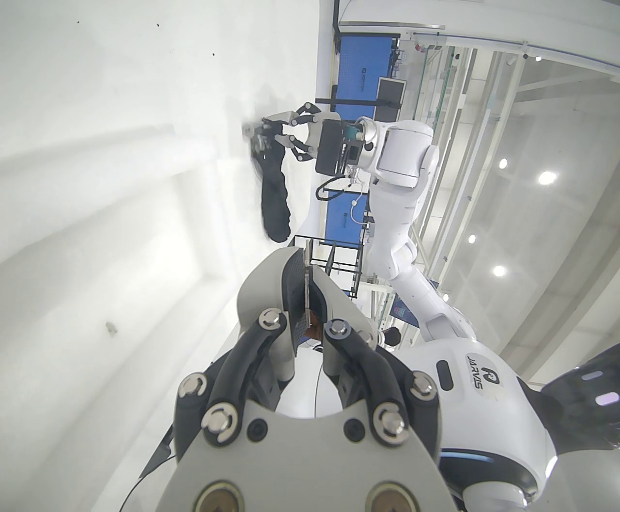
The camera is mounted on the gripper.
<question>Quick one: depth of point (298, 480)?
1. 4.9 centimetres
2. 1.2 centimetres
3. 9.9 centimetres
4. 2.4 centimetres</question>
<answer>1.</answer>
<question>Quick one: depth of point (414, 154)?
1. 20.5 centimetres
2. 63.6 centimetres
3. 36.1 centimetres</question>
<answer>3.</answer>
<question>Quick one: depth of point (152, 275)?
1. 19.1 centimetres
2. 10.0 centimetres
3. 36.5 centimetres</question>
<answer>1.</answer>
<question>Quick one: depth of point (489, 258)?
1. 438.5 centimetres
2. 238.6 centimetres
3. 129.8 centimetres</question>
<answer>1.</answer>
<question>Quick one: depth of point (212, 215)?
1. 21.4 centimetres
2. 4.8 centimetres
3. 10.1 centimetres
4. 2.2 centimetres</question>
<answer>1.</answer>
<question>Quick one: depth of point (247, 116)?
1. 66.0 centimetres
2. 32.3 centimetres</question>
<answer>2.</answer>
